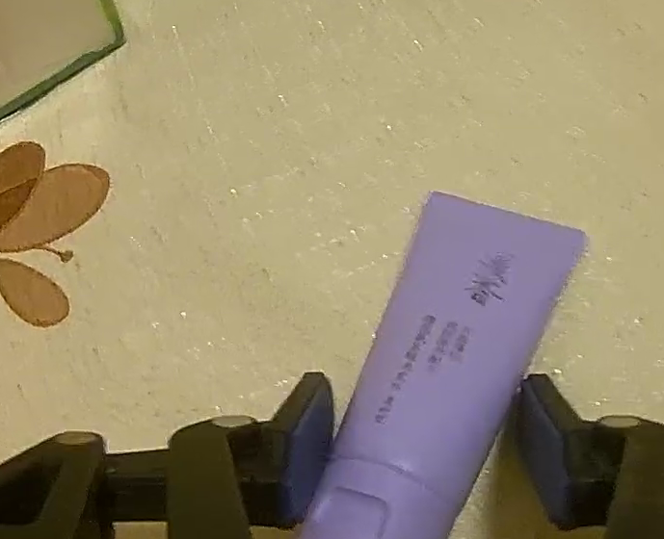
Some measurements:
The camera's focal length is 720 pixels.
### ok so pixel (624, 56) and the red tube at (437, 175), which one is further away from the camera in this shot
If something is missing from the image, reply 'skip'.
skip

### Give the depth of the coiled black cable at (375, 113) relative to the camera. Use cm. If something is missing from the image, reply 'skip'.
skip

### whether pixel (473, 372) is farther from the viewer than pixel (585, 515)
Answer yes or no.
Yes

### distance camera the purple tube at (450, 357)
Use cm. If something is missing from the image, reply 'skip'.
Approx. 14.6 cm

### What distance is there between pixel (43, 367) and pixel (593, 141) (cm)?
Approx. 17.4 cm

